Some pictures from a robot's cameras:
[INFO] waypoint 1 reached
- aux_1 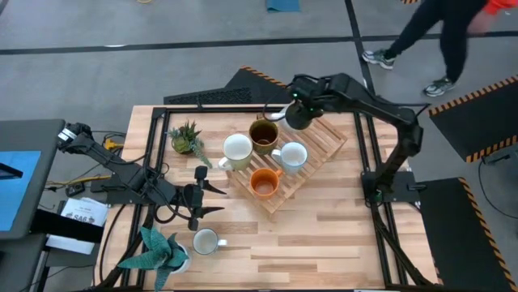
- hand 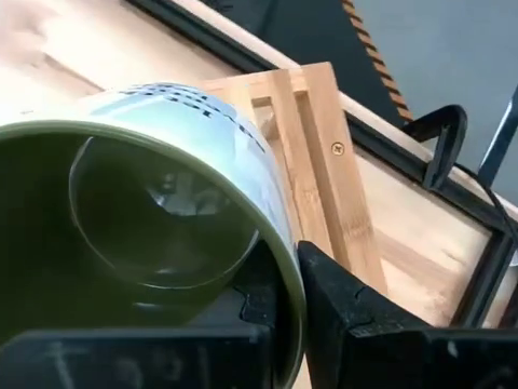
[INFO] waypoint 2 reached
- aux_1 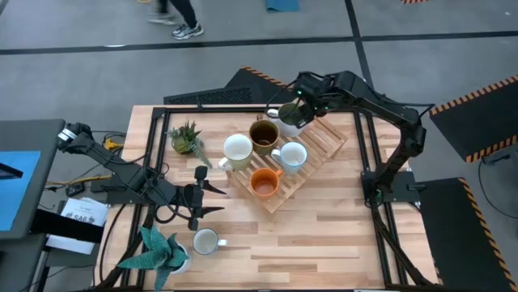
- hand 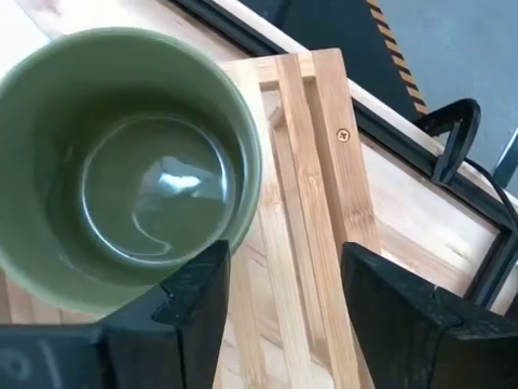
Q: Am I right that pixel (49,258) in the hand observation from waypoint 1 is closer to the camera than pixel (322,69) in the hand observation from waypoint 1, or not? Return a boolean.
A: true
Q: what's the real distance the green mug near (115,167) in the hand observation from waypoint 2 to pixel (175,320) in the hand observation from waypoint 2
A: around 12.3 cm
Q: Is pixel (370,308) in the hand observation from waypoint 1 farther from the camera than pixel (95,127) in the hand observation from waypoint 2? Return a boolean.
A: false
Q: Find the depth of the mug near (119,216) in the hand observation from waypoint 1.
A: around 12.4 cm
